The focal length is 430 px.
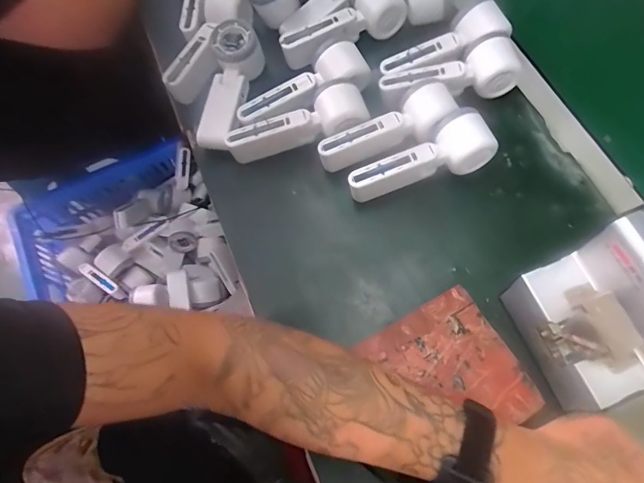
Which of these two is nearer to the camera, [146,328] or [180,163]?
[146,328]

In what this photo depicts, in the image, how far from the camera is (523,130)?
492 millimetres

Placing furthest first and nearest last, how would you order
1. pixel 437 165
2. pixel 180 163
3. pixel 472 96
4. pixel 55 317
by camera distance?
pixel 180 163, pixel 472 96, pixel 437 165, pixel 55 317

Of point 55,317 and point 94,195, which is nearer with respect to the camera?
point 55,317

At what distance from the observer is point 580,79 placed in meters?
1.09

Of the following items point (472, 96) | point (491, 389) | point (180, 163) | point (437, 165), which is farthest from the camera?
point (180, 163)

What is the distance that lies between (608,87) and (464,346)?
3.526ft

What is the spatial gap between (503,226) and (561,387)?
180 mm

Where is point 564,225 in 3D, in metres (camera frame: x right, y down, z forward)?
(0.266, -0.018, 0.448)

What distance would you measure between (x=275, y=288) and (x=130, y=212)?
532mm

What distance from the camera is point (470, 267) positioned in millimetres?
446

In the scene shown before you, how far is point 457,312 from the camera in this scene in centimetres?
39.3

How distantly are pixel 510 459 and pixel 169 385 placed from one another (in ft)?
0.77

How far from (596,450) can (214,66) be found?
1.766ft

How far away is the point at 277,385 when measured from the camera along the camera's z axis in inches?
11.61

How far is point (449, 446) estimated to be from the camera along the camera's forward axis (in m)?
0.28

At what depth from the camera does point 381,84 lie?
0.49 metres

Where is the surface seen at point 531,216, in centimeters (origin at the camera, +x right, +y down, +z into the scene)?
(23.4, -2.8, 45.9)

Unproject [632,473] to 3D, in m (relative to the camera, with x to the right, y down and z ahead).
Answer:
(0.201, 0.150, 0.257)

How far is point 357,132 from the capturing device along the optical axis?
476 mm

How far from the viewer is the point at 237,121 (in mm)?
500

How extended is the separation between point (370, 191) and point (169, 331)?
0.865 feet
